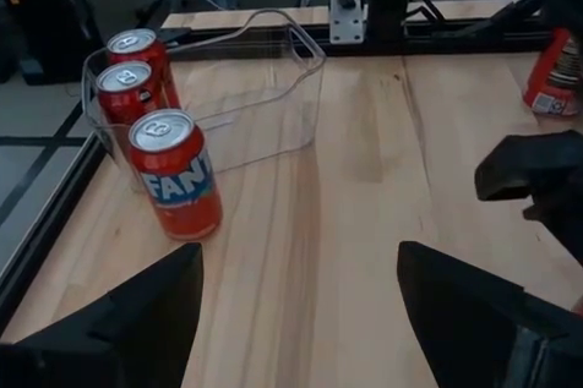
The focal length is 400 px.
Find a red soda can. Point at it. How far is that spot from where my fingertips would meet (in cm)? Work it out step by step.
Where the fingertips would meet: pixel (297, 261), depth ~ 11.0 cm
Red soda can: pixel (130, 96), depth ~ 37.9 cm
Ahead = object depth - fingertip depth = 37.9 - 11.0 = 26.9 cm
Right of the fingertips ~ -13.4 cm
Down from the fingertips ~ -11.1 cm
Distance = sqrt(ahead**2 + right**2 + down**2) = sqrt(26.9**2 + (-13.4)**2 + (-11.1)**2) = 32.0 cm
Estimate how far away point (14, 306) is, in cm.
36.8
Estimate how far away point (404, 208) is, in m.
0.401
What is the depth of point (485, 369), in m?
0.071
